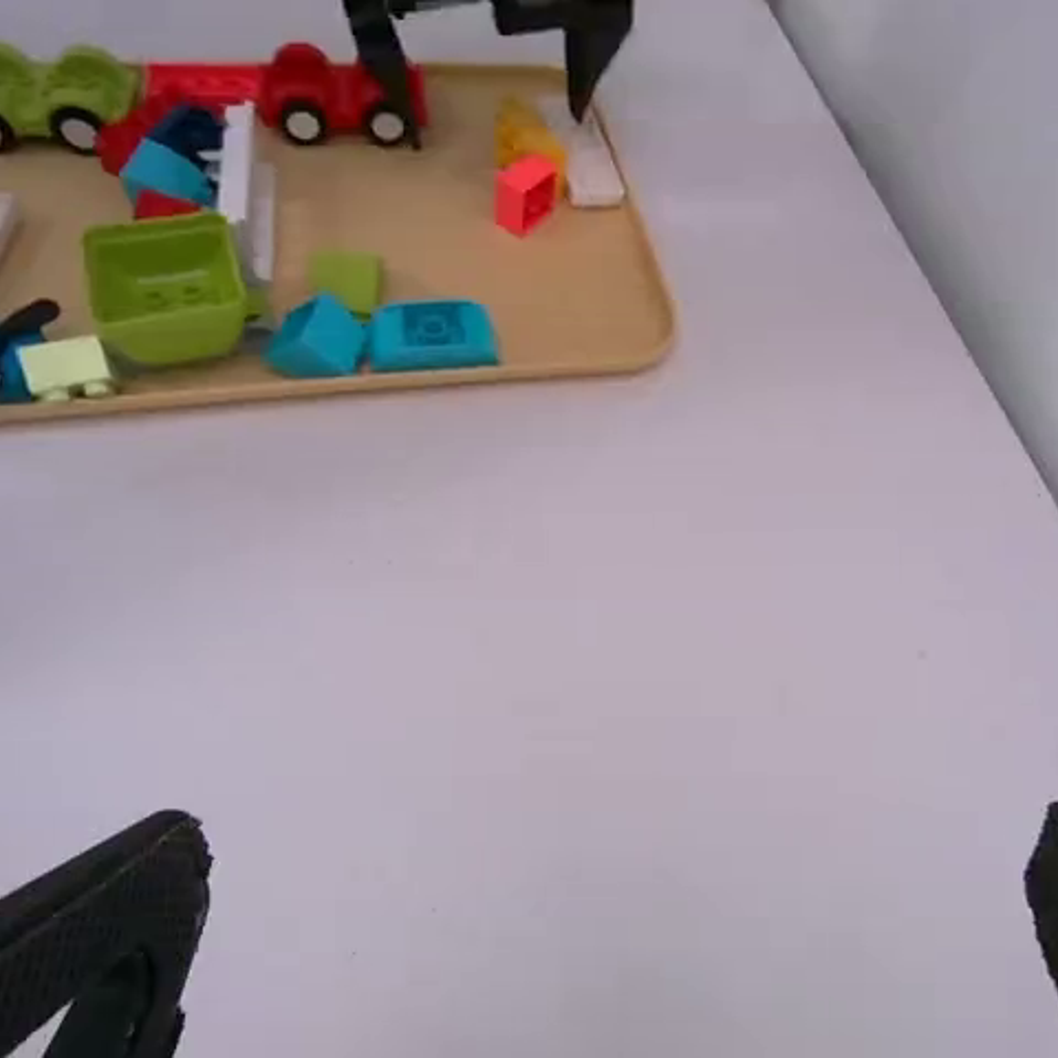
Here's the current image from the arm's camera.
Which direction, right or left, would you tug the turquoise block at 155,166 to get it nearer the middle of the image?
Right.
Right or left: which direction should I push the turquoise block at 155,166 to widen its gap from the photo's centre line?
Left.
